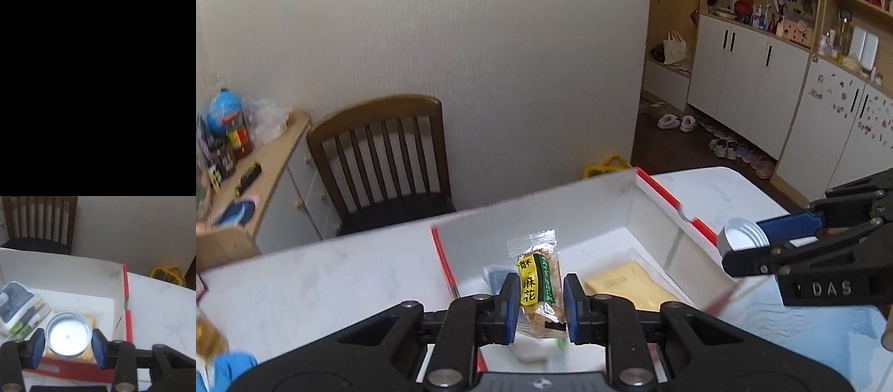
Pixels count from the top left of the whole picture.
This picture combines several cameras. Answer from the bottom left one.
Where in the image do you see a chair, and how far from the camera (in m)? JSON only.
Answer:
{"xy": [39, 214], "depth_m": 1.066}

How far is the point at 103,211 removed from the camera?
107.9 cm

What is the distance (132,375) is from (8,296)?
1.100 ft

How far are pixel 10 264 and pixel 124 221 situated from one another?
2.953ft

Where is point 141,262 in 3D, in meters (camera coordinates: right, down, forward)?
(0.317, -0.220, 1.340)

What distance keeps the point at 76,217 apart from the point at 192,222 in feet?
2.449

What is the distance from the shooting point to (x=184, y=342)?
0.411m

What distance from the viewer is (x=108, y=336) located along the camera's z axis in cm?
39.4

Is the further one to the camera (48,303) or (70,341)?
(48,303)

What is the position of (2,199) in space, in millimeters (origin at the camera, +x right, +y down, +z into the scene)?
(-536, -553, 916)

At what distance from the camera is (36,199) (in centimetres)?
98.5

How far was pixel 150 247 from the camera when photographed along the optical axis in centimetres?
124.3

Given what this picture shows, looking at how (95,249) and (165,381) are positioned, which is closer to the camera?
(165,381)

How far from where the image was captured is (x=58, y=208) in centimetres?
102.6

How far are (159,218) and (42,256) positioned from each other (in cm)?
94.9

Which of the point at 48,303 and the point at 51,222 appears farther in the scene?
the point at 51,222

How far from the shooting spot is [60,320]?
15.0 cm

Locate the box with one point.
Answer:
(120, 298)

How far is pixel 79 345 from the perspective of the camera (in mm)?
140
